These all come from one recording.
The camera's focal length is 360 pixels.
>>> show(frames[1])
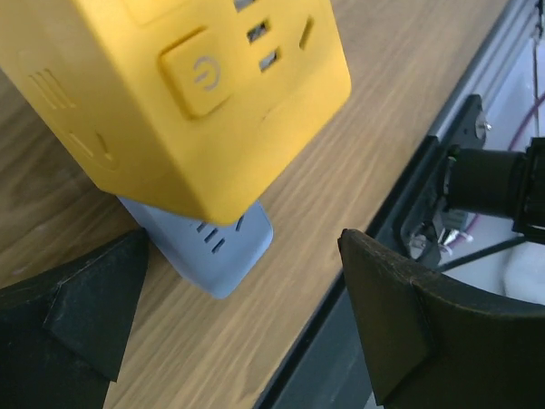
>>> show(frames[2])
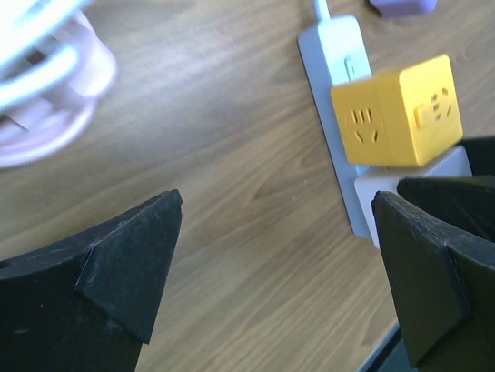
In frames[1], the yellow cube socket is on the left.
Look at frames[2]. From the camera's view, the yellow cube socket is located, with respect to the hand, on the right.
